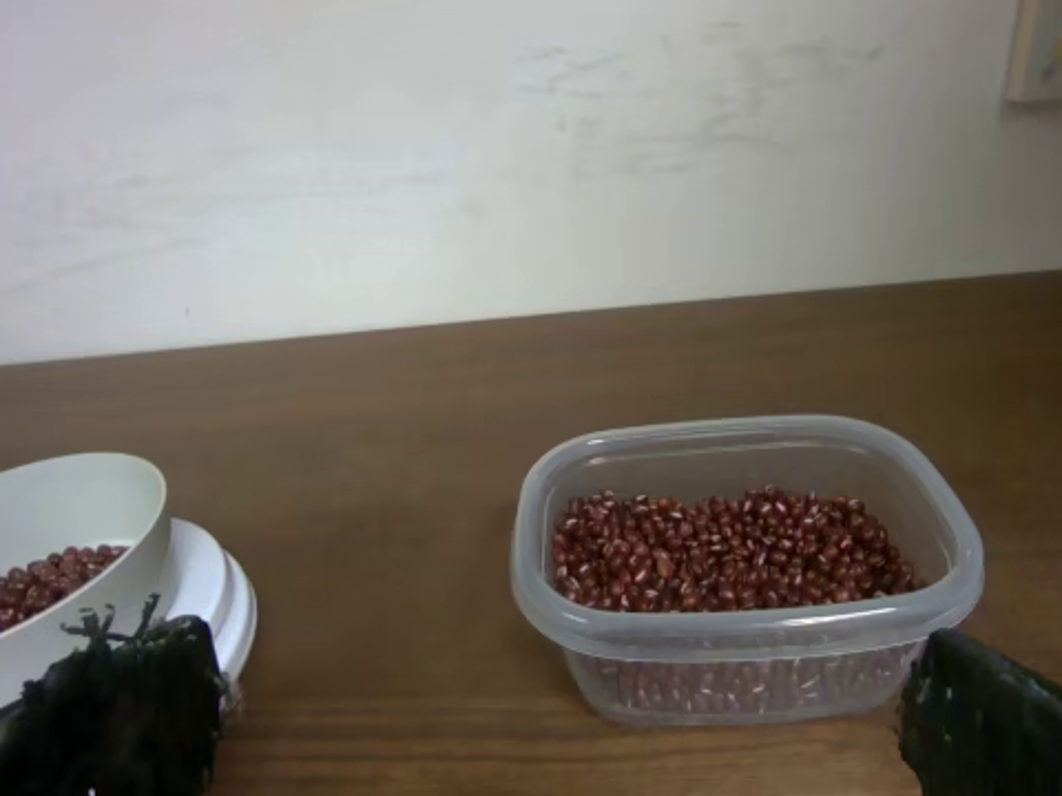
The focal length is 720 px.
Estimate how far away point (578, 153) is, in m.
0.57
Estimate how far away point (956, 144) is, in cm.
56.3
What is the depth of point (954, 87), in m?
0.54
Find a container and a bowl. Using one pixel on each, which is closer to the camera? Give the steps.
Container: pixel (784, 664), depth ≈ 23.4 cm
Bowl: pixel (85, 498), depth ≈ 32.3 cm
Comparison: 23.4 < 32.3
Closer: container
